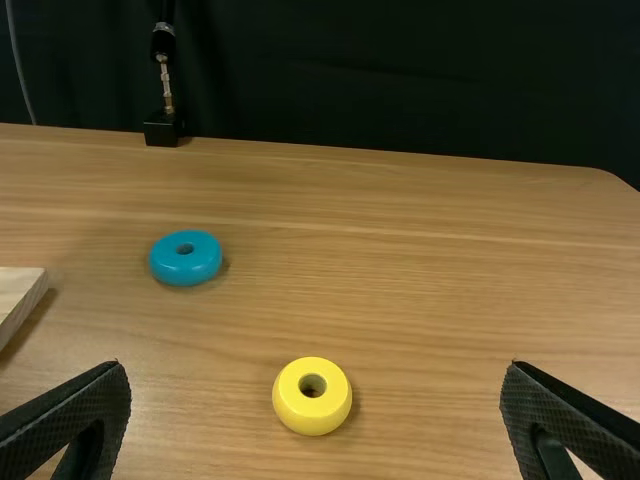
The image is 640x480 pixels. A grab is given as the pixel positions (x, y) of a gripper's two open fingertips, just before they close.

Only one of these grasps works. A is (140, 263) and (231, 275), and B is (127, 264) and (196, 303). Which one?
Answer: A

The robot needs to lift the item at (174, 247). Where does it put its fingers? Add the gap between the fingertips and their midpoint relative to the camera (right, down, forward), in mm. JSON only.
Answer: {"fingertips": [[137, 271], [233, 256]], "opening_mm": 83, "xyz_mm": [-113, 20, 347]}

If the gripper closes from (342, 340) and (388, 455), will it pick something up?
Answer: No

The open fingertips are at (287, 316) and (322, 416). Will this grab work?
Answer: No

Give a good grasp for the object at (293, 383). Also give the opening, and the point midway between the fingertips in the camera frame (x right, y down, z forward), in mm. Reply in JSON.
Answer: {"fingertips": [[256, 396], [366, 410]], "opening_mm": 70, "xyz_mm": [-2, 102, 244]}

